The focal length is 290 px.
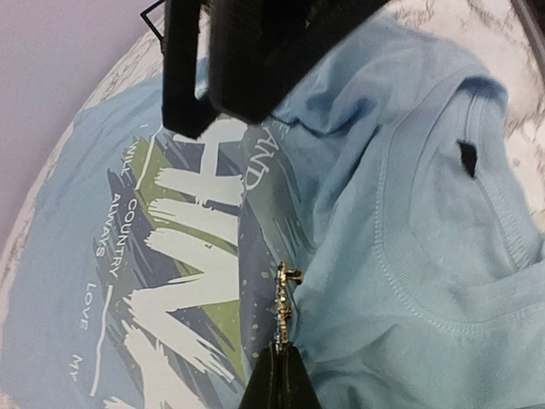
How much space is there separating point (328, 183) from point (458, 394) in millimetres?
133

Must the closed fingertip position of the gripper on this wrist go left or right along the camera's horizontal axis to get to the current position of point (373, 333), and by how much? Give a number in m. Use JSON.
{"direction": "right", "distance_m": 0.044}

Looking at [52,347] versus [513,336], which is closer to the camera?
[513,336]

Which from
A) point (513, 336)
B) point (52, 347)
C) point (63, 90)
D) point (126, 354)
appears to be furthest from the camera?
point (63, 90)

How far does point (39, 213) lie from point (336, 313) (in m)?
0.45

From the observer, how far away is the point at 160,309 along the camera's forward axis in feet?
0.59

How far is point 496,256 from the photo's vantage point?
0.11 m

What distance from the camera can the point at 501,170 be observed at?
12.7 centimetres

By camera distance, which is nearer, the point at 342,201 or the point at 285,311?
the point at 285,311

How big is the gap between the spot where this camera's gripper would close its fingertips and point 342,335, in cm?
4.5

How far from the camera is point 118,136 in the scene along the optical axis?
314 millimetres

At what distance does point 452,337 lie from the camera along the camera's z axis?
0.354ft

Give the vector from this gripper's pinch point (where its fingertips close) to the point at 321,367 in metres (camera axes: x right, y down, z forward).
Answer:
(0.020, 0.023, 0.030)

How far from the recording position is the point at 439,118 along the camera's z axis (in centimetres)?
15.5

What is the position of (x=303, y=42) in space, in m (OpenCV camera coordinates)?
(0.007, -0.043, 0.064)

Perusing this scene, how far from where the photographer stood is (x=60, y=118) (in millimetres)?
452

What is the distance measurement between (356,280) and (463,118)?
0.403ft

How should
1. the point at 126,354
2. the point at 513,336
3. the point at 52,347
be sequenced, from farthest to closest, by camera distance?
the point at 52,347 > the point at 126,354 > the point at 513,336

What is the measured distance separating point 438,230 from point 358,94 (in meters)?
0.11

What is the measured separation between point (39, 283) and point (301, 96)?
14.15 inches

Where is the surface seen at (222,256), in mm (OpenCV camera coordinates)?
(-35, 29, 178)

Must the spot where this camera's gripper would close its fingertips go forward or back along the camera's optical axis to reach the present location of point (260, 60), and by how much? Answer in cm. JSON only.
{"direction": "back", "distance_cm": 3.1}

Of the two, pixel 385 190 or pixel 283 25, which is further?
pixel 385 190

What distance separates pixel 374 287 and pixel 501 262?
6.8 centimetres

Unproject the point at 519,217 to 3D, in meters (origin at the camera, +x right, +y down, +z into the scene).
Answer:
(0.127, 0.004, 0.114)

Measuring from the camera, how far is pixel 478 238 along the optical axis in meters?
0.12

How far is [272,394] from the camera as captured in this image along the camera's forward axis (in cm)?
6.5
